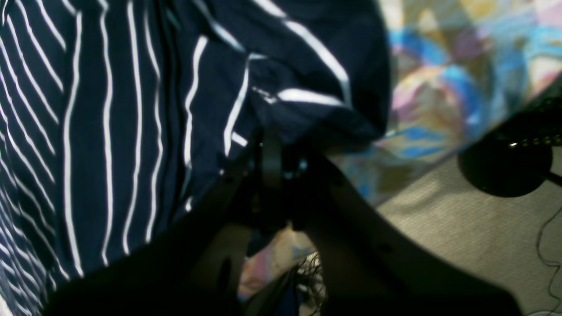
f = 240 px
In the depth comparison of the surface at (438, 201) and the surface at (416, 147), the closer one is the surface at (416, 147).
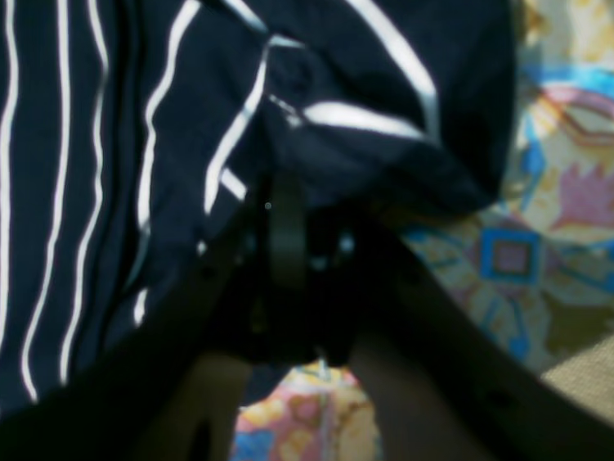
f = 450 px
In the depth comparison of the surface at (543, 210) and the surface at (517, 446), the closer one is the surface at (517, 446).
